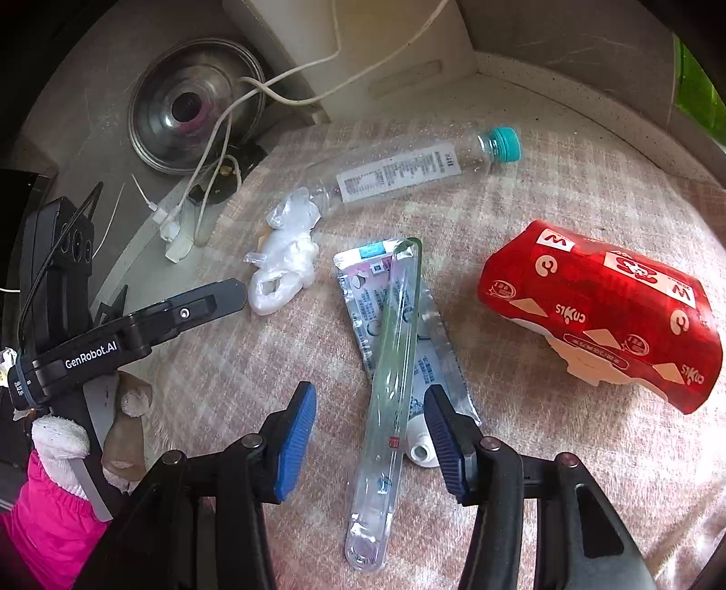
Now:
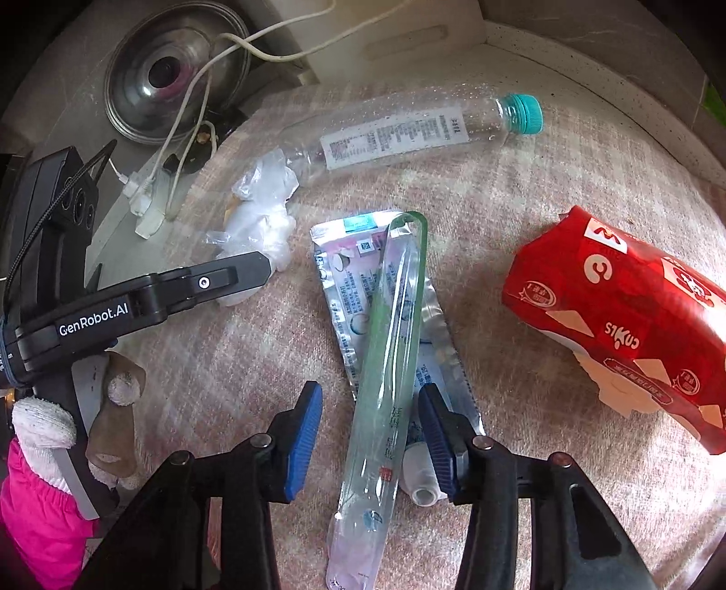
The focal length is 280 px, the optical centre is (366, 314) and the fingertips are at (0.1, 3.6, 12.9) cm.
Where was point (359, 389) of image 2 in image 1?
[374, 379]
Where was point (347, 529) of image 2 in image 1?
[364, 497]
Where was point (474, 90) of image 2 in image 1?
[460, 130]
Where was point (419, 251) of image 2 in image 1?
[417, 268]
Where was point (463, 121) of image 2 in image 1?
[455, 155]
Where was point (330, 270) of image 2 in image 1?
[350, 288]
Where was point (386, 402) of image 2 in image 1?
[392, 387]
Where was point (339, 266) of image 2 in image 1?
[357, 284]
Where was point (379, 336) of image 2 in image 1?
[387, 335]
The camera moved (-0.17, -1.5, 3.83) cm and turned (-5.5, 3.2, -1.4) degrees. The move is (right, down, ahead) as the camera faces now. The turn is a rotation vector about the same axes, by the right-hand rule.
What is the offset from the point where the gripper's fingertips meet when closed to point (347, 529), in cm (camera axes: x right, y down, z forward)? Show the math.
In image 1: (364, 497)
Lens distortion: too large to triangulate
Estimated depth: about 11.1 cm
Right of the camera: about -0.9 cm
Down from the camera: about 10.9 cm
From the fingertips = (right, down, depth) - fingertips = (-0.9, 10.9, 11.1) - (0.1, 3.6, 12.9) = (-1.0, 7.3, -1.8) cm
Is that point where the fingertips would close? no
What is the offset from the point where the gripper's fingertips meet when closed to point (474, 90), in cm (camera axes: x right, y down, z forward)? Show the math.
In image 1: (460, 130)
Lens distortion: too large to triangulate
Estimated depth: about 12.7 cm
Right of the camera: about 7.0 cm
Down from the camera: about -14.5 cm
From the fingertips = (right, down, depth) - fingertips = (7.0, -14.5, 12.7) - (0.1, 3.6, 12.9) = (6.9, -18.1, -0.2) cm
Is that point where the fingertips would close? no
